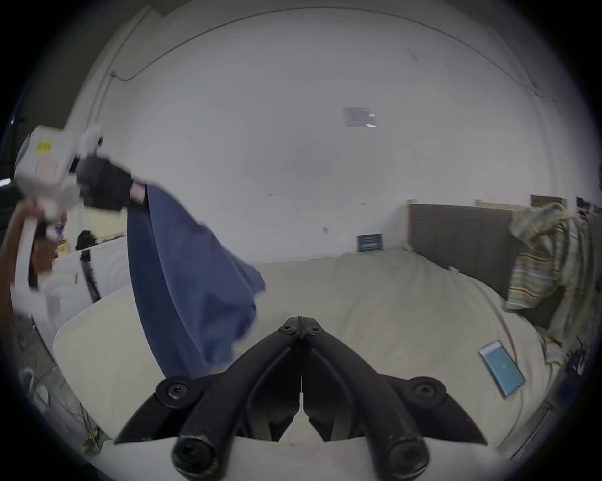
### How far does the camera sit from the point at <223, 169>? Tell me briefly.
Depth: 1156 millimetres.

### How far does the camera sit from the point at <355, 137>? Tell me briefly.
Depth: 1059 millimetres.

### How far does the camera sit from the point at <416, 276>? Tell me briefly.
Depth: 638 millimetres.

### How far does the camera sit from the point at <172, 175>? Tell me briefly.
Depth: 1184 millimetres.

